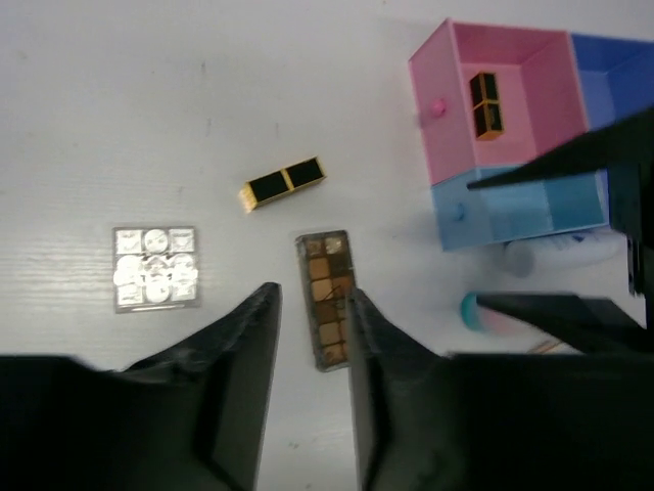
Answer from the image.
Q1. If something were placed exactly halfway between the long brown palette seen at x=327, y=297 and the white grid palette seen at x=155, y=268, would it appear to the left of the long brown palette seen at x=327, y=297?
A1. yes

Q2. Moving the white grid palette seen at x=155, y=268 only sideways to close the gap with the long brown palette seen at x=327, y=297, does it go right or left?
A2. right

